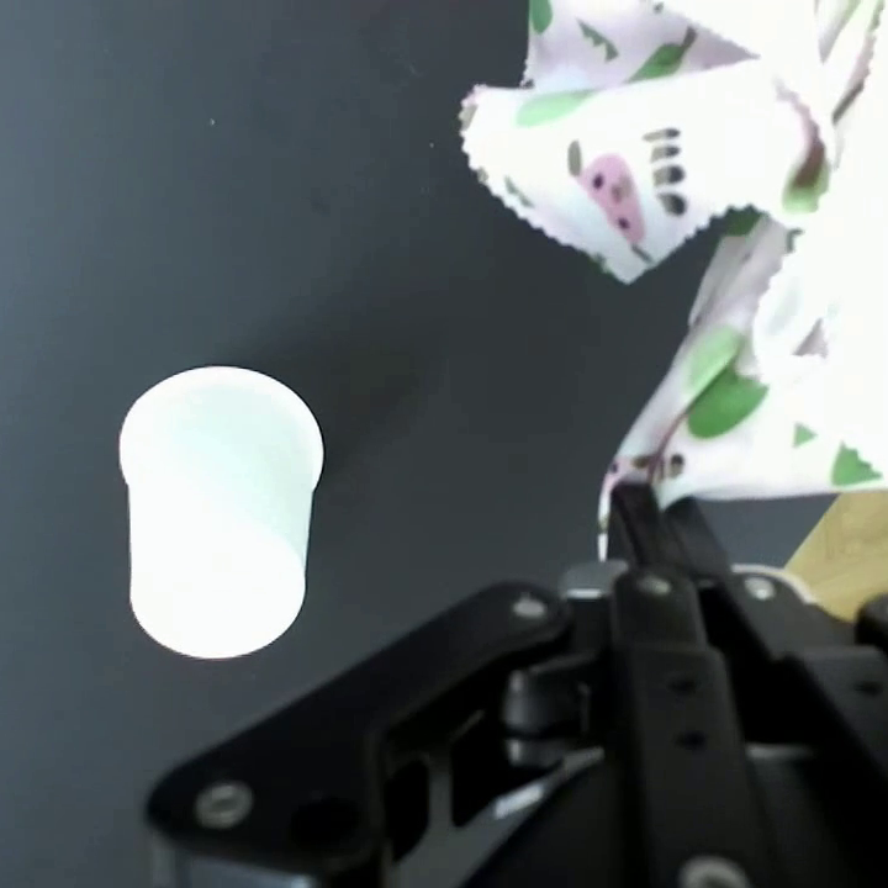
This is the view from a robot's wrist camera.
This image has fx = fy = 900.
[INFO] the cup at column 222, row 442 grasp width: 2.7 in
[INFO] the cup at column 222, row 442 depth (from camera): 14.8 in
